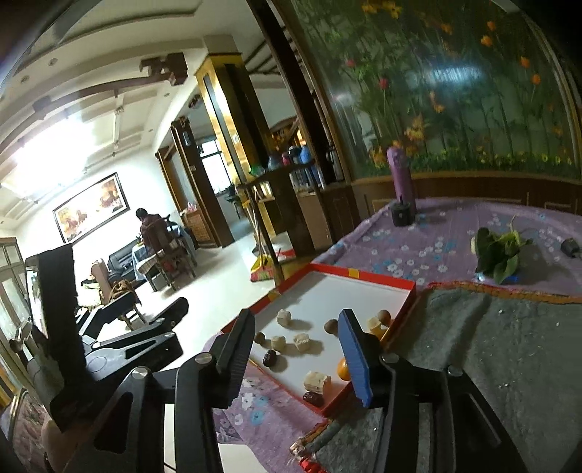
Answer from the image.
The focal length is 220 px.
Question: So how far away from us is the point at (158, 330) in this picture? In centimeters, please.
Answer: about 14.0 centimeters

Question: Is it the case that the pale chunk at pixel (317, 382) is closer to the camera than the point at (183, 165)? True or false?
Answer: true

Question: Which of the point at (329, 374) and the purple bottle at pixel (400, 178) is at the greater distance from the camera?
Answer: the purple bottle at pixel (400, 178)

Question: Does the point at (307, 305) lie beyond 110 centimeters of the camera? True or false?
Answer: false

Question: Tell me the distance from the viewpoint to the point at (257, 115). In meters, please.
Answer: about 2.074 meters

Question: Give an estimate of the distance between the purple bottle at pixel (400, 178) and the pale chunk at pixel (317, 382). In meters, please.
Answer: about 0.637 meters

